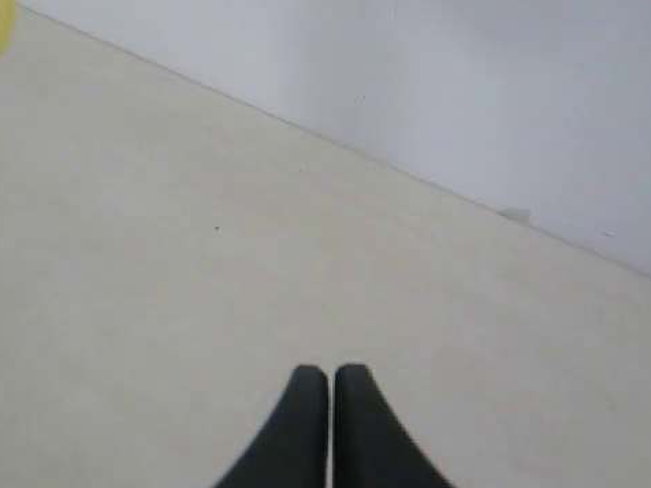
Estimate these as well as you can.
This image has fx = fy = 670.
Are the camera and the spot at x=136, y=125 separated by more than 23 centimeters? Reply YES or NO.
YES

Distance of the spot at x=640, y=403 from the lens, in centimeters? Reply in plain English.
The z-distance from the camera to the spot at x=640, y=403 is 33.2 centimeters.

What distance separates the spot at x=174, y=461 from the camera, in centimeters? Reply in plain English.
The camera sees the spot at x=174, y=461 at a depth of 29.2 centimeters.

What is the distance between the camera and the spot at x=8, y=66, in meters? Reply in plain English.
The z-distance from the camera to the spot at x=8, y=66 is 0.602 meters.

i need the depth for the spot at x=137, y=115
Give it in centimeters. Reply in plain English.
The spot at x=137, y=115 appears at a camera distance of 54.1 centimeters.

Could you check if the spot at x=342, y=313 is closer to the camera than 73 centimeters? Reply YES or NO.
YES

